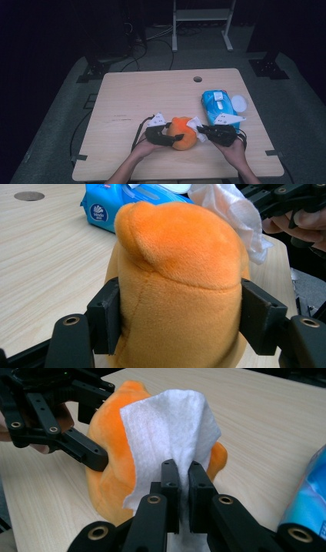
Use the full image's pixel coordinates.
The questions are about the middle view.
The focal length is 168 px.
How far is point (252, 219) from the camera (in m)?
0.096
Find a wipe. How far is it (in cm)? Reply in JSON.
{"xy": [234, 215], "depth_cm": 9.1}
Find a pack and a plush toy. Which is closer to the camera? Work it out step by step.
Pack: pixel (111, 204), depth ≈ 25.2 cm
Plush toy: pixel (178, 287), depth ≈ 6.2 cm
Depths: 6.2 < 25.2
Closer to the camera: plush toy
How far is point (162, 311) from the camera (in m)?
0.064
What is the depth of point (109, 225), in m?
0.275
